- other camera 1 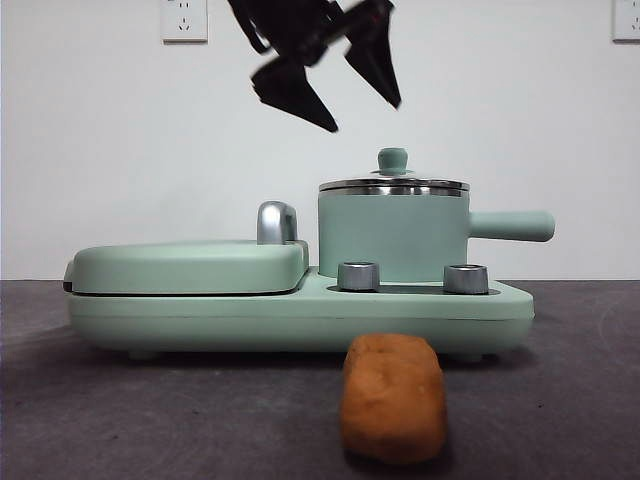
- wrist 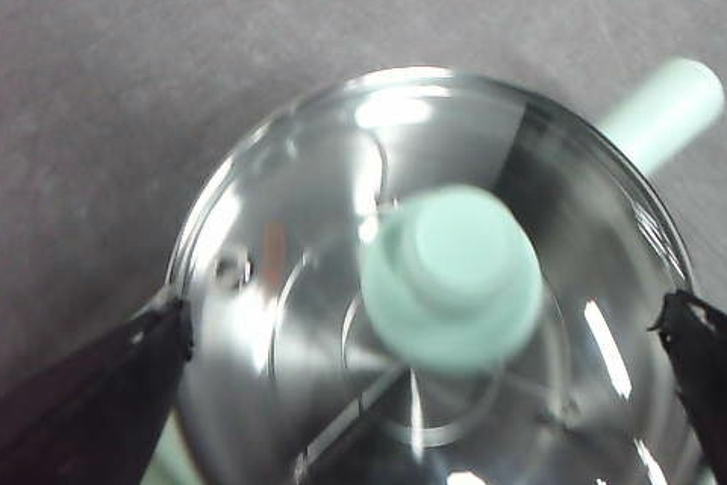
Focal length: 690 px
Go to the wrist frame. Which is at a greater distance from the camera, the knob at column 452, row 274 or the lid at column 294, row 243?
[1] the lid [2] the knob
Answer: [1]
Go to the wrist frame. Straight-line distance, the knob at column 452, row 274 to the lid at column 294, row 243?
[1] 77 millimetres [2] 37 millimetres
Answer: [1]
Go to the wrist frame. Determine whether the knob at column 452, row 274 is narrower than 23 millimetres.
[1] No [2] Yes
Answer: [1]
